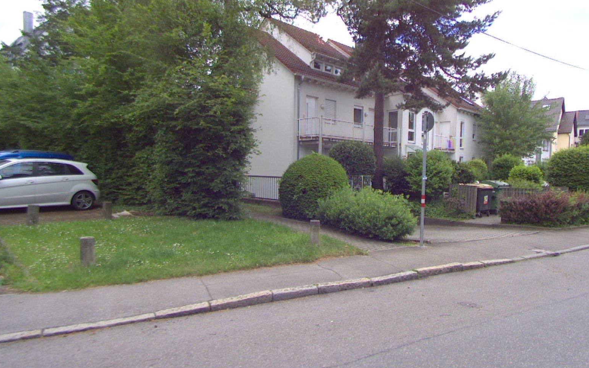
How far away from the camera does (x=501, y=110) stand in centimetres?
2943

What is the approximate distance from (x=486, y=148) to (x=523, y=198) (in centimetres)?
2413

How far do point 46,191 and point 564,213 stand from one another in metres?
17.2

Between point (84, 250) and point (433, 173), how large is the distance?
43.6ft

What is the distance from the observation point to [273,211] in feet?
38.5

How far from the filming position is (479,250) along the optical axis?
8222 millimetres

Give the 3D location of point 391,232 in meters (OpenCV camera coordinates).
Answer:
(2.34, 1.11, 8.85)

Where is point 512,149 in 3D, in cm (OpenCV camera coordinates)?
(1719, -265, 2863)

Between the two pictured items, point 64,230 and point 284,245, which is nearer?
point 284,245

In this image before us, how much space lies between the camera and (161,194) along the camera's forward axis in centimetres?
1109

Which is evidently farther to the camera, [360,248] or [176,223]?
[176,223]

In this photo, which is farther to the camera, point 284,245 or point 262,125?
point 262,125

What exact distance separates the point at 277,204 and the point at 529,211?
349 inches

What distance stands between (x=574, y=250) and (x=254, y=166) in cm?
1695

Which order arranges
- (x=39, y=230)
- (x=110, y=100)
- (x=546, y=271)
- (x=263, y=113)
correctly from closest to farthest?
1. (x=546, y=271)
2. (x=39, y=230)
3. (x=110, y=100)
4. (x=263, y=113)

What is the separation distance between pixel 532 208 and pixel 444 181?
13.3 ft

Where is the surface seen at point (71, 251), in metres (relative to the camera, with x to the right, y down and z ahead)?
(-3.82, 1.12, 6.65)

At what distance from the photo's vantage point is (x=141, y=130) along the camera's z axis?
11367 mm

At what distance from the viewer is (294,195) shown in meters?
10.7

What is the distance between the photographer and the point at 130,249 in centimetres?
672

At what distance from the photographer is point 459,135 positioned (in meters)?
30.6

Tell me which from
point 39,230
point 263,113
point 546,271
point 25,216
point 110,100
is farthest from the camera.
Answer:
point 263,113

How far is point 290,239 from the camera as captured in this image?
7.71m
